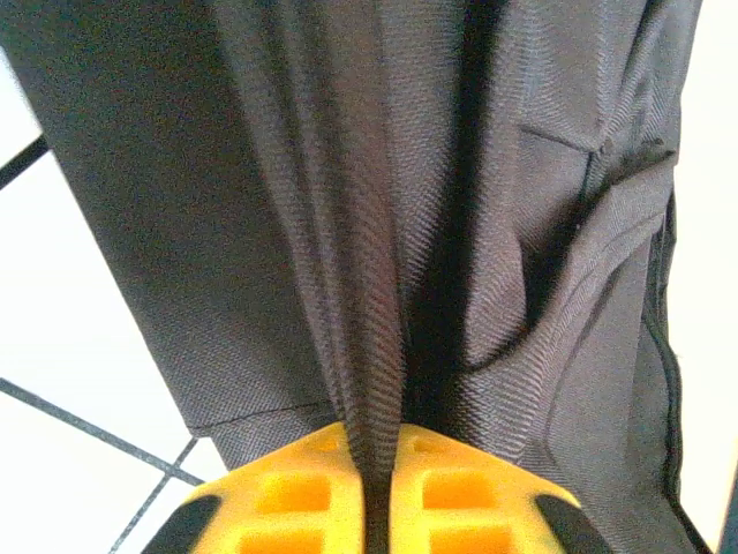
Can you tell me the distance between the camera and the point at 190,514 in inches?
2.37

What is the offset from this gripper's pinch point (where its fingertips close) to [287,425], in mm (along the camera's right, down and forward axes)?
(-22, 4, 24)

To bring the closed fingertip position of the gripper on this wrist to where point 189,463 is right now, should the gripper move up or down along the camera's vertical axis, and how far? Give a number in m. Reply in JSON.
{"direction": "down", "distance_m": 0.034}

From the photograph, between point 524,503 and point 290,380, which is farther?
point 290,380

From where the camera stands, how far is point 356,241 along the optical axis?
0.072 meters

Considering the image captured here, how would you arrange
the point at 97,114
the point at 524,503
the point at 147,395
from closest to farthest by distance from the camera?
the point at 524,503 < the point at 97,114 < the point at 147,395

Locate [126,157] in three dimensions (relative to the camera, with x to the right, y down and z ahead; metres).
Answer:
(-0.059, -0.030, 0.111)

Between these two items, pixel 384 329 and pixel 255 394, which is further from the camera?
pixel 255 394

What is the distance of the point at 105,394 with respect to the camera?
144mm

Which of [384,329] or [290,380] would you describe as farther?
[290,380]

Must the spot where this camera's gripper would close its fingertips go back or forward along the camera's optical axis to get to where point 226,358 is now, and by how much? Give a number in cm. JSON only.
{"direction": "forward", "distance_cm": 2.3}

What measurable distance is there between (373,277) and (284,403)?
0.059 metres

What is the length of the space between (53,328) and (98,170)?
0.169ft

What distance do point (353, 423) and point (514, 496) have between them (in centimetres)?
2.6

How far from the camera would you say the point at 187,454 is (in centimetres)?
16.7

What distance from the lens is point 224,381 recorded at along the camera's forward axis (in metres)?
0.117

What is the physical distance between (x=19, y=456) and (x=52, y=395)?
18 millimetres

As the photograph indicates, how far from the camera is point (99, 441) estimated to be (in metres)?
0.145

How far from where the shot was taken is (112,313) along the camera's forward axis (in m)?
0.142

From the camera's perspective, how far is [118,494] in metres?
0.151

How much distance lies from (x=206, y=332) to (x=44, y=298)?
0.175ft

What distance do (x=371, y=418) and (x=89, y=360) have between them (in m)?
0.108

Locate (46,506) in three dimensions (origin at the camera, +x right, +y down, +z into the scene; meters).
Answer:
(-0.097, 0.068, 0.137)

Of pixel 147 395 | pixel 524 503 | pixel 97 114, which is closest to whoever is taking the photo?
pixel 524 503

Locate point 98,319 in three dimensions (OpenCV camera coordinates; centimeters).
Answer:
(-8.2, 1.2, 13.9)

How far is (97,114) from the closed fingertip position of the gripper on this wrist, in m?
0.101

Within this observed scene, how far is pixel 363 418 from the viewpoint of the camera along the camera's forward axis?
0.073 m
